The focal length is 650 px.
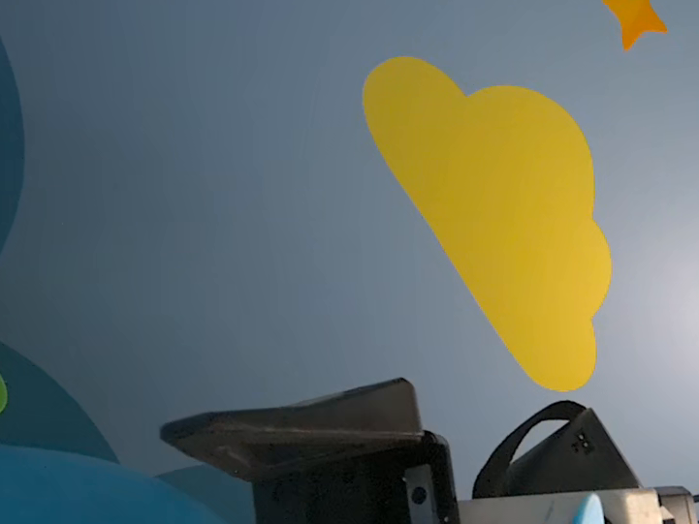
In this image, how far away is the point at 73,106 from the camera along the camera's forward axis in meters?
0.712

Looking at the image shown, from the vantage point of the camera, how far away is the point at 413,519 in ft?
0.712

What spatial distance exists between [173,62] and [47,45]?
9.9 cm

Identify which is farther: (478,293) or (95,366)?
(95,366)

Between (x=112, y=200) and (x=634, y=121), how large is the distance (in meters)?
0.502

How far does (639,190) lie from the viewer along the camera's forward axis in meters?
0.655

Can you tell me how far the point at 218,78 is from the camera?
69.1cm

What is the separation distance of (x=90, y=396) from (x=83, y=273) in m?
0.120

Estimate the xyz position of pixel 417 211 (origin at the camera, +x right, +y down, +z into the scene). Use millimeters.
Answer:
(71, -43, 688)

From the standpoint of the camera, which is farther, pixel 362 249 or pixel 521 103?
pixel 362 249

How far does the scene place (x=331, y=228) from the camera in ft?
2.305

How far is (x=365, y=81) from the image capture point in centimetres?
67.4

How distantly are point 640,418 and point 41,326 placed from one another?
0.632 m

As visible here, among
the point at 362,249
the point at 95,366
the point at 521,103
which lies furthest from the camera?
the point at 95,366

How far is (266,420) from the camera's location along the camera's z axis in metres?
0.186

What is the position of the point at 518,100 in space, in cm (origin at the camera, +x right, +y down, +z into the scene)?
(16.5, -14.2, 65.8)

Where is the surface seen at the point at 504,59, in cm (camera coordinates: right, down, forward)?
(15.0, -17.2, 65.4)

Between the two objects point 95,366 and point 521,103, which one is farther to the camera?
point 95,366

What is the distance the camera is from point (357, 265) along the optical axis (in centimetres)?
70.6

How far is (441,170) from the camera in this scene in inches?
26.73

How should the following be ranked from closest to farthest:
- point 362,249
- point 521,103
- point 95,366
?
point 521,103
point 362,249
point 95,366

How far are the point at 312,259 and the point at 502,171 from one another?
0.679ft

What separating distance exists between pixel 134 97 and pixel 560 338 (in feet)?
1.474
